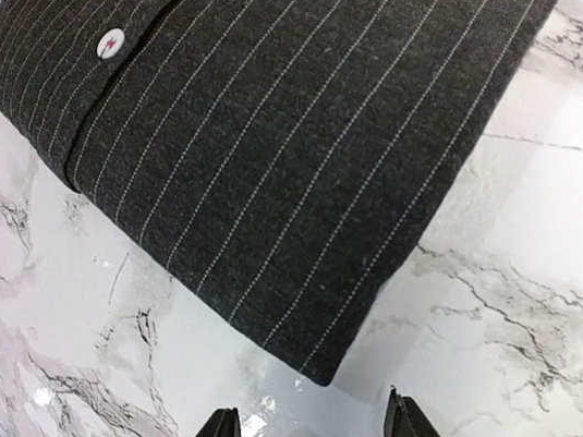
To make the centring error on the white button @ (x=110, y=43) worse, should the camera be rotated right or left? right
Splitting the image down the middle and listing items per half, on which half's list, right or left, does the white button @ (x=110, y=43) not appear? right
